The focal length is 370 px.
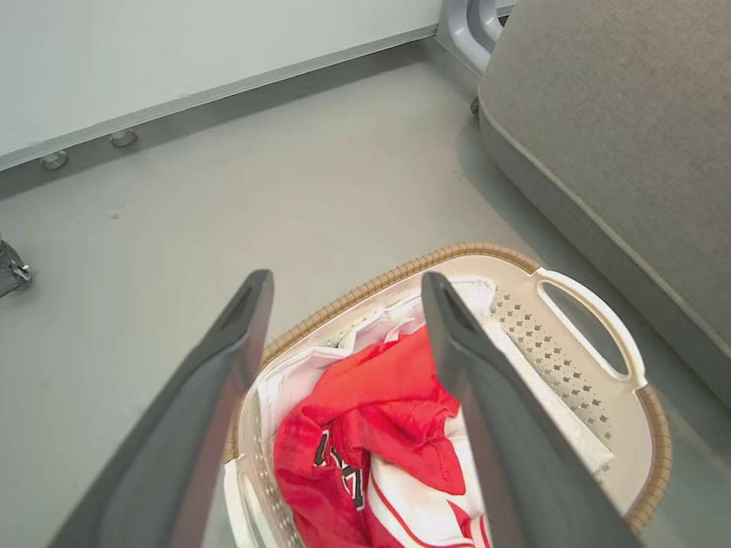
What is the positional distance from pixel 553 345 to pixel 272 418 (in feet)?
0.838

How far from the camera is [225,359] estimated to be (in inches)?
2.89

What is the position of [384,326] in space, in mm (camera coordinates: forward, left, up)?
(347, -18, -49)

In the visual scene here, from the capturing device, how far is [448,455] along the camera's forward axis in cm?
29.7

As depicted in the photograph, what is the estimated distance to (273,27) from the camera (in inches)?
18.94

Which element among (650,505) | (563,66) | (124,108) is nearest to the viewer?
(650,505)

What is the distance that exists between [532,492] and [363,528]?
0.863ft

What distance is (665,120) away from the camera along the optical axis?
0.313 m

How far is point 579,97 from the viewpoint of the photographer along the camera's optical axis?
36.3 centimetres

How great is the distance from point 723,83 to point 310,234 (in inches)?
16.39

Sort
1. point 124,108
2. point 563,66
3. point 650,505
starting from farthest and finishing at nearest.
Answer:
1. point 124,108
2. point 563,66
3. point 650,505

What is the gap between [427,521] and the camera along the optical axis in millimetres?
281

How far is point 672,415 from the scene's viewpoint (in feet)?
1.449

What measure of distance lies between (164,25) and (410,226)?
0.395 meters

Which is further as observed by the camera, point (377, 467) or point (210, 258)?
point (210, 258)

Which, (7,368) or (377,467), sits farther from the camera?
(7,368)

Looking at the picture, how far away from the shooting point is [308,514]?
261 millimetres

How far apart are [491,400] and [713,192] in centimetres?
36.1

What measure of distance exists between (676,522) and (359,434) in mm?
372

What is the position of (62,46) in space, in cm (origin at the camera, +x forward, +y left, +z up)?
(36.3, 33.3, 25.2)

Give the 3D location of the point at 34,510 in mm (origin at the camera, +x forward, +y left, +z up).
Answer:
(327, 322, -233)

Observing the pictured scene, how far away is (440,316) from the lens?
91 millimetres

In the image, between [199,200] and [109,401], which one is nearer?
[109,401]
